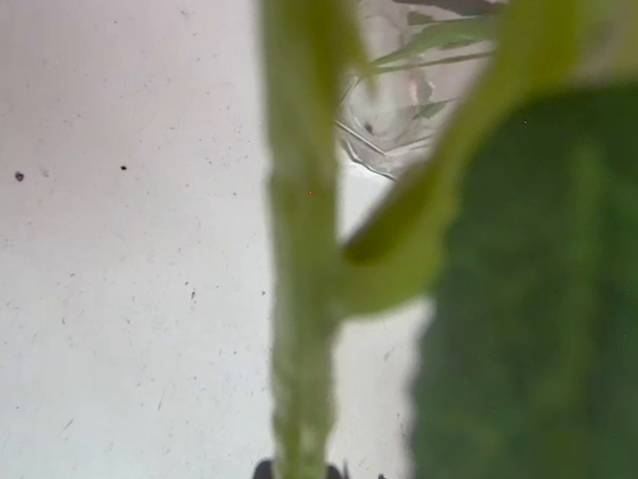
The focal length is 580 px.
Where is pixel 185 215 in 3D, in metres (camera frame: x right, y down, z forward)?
(-0.051, -0.009, 0.216)

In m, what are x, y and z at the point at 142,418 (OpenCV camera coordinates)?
(-0.063, 0.058, 0.209)

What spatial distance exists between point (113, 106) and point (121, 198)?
1.18 inches

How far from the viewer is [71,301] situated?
187mm

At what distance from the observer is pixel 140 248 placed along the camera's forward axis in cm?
20.4

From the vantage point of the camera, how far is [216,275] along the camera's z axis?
8.99 inches

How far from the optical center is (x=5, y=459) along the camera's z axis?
6.93 inches

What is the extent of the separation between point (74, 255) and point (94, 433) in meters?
0.056

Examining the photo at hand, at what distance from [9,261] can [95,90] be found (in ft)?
0.192

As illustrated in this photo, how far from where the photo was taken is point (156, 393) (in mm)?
213

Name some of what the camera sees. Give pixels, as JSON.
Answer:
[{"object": "pink flower stem", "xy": [299, 109]}, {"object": "blurred leaf", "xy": [611, 375]}]

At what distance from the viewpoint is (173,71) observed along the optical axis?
20.8 cm

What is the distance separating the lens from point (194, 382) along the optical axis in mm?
225

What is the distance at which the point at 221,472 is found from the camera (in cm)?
23.6
